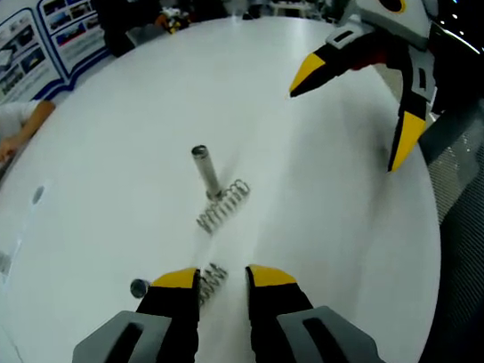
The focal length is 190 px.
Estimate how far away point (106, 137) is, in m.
0.274
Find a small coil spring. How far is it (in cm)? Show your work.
Pixel: (223, 206)
Opposite edges: (202, 227), (246, 183)
Span in the image = √((246 - 202)² + (227 - 183)²) = 62 px
Real span ≈ 5.5 cm
Depth = focal length × real span / span in the image = 190 × 5.5 / 62 = 16.9 cm
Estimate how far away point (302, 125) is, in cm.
20.6
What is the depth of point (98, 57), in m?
1.489
